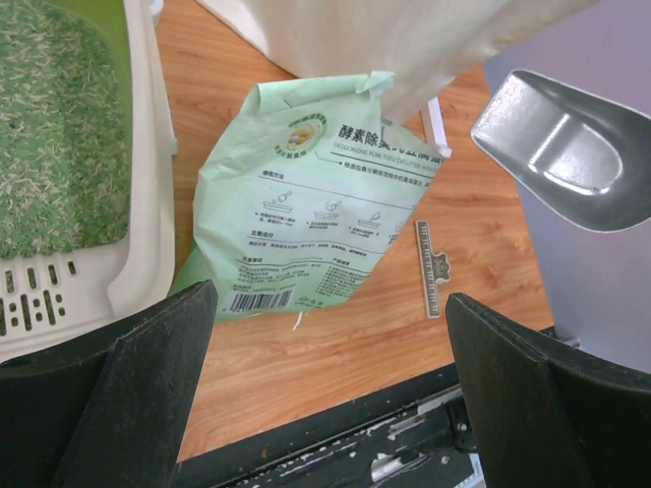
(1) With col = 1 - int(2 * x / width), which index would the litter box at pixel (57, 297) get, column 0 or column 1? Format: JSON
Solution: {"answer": "column 1"}
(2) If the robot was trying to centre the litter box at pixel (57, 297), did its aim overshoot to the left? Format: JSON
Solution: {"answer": "no"}
